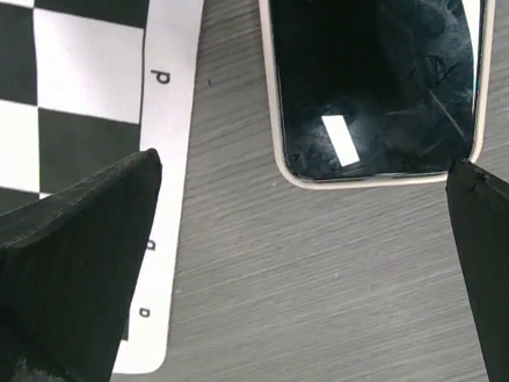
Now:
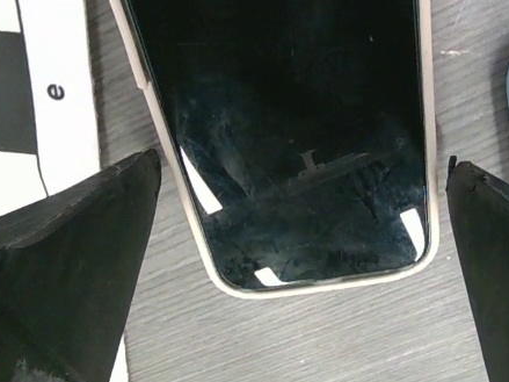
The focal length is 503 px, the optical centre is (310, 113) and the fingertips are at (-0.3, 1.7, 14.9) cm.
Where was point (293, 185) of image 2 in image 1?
[366, 76]
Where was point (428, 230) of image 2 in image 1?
[474, 134]
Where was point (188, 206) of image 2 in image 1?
[273, 93]
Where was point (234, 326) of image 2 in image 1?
[281, 230]
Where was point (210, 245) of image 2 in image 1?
[284, 133]
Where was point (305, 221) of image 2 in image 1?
[370, 113]
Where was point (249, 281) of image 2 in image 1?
[311, 171]
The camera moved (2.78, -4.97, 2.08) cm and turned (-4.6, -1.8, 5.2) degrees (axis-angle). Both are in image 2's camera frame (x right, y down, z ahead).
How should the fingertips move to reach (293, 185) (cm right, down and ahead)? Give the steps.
Match in image 1: (366, 76)
Lens distortion: small
With the camera's turn undone = (366, 76) rotated by (4.6, 1.8, -5.2) degrees = (377, 29)
Parallax in y = 29 - 185 = -156 px
Pixels from centre = 29 - 113 = -84 px
Depth = (focal length * move down - pixels from centre * move ahead) / parallax = (503 * (-4.97) - (-84) * 2.08) / (-156) = (-2499.91 - (-174.72)) / (-156) = -2325.19 / (-156) = 14.9 cm
Right of the camera = (x - centre x) * depth / focal length = (293 - 310) * 14.9 / 503 = -0.5 cm
Down from the camera = (y - centre y) * depth / focal length = (185 - 113) * 14.9 / 503 = 2.1 cm
Offset = (right, down, depth) - fingertips = (-0.5, 2.1, 14.9) - (-0.3, 1.7, 14.9) = (-0.2, 0.4, 0.0) cm
Between the fingers? yes
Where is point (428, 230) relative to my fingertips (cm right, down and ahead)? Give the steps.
Match in image 1: (474, 134)
Lens distortion: small
With the camera's turn undone = (474, 134) rotated by (4.6, 1.8, -5.2) degrees = (491, 78)
Parallax in y = 78 - 230 = -152 px
Pixels from centre = 78 - 113 = -35 px
Depth = (focal length * move down - pixels from centre * move ahead) / parallax = (503 * (-4.97) - (-35) * 2.08) / (-152) = (-2499.91 - (-72.8)) / (-152) = -2427.11 / (-152) = 16.0 cm
Right of the camera = (x - centre x) * depth / focal length = (428 - 310) * 16.0 / 503 = 3.8 cm
Down from the camera = (y - centre y) * depth / focal length = (230 - 113) * 16.0 / 503 = 3.7 cm
Offset = (right, down, depth) - fingertips = (3.8, 3.7, 16.0) - (-0.3, 1.7, 14.9) = (4.1, 2.0, 1.1) cm
Between the fingers? no
